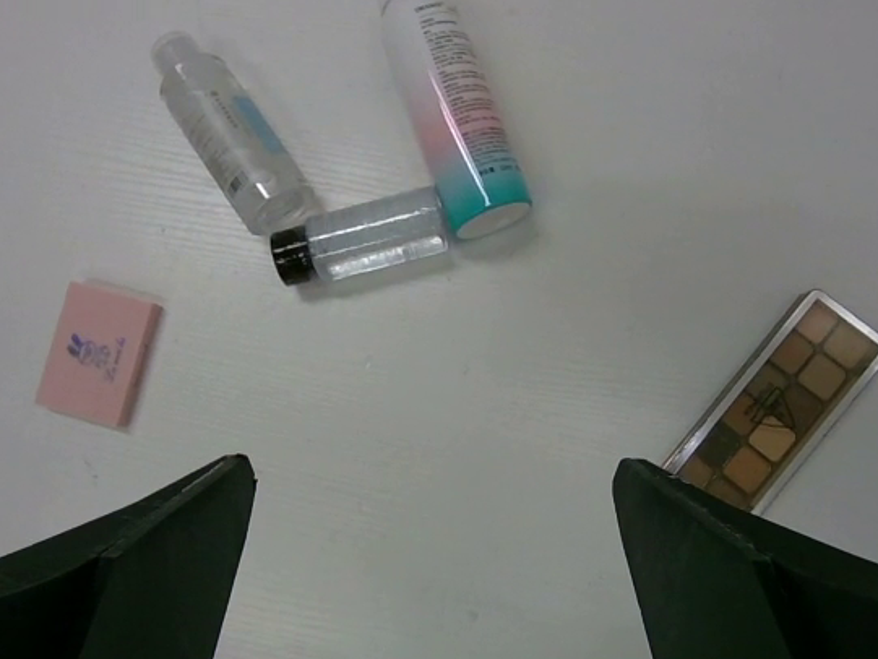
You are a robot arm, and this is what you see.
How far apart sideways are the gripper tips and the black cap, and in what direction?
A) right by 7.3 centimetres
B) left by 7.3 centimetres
B)
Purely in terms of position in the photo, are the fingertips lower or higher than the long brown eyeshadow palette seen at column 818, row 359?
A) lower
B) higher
A)
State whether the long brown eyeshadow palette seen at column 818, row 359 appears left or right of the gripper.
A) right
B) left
A)
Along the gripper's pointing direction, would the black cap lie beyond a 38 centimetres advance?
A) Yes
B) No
B)
